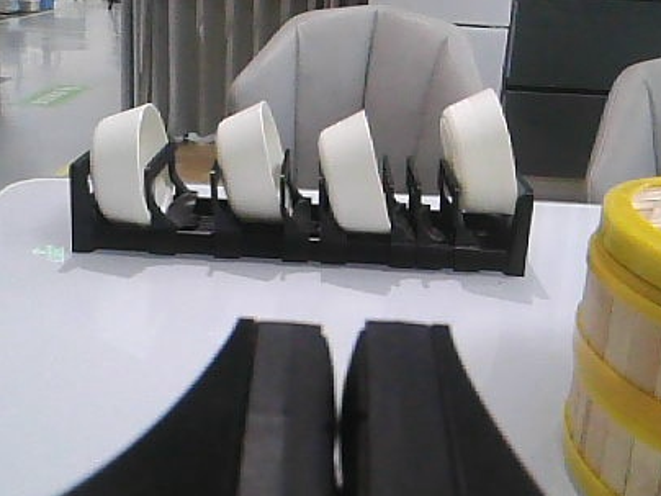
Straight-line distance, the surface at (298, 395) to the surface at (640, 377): 12 inches.
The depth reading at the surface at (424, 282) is 27 inches.
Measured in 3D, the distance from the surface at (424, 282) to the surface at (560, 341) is 5 inches.
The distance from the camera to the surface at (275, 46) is 59 inches.
